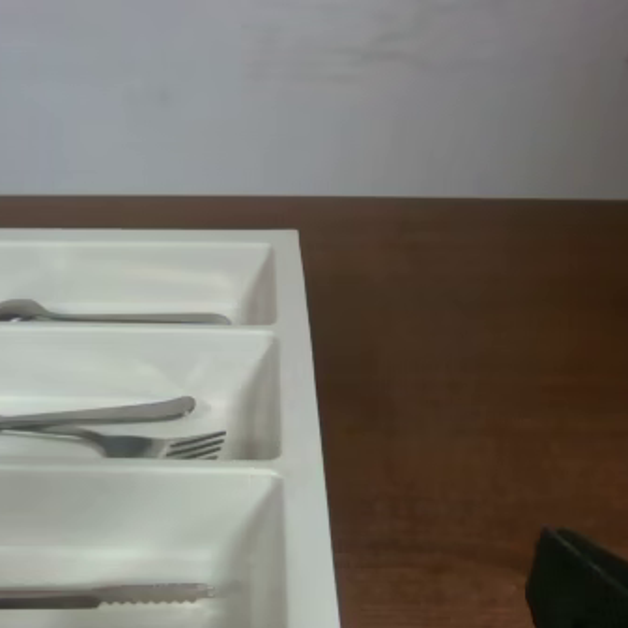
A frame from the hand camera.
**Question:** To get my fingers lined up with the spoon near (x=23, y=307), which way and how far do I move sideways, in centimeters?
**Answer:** left 14.9

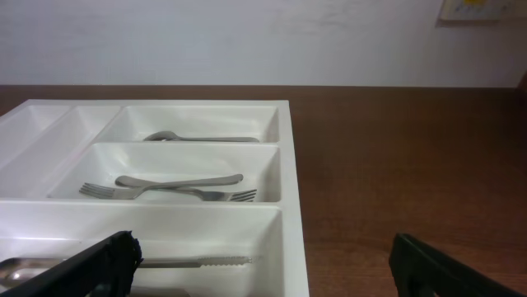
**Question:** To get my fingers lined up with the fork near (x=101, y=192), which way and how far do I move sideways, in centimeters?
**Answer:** left 19.9

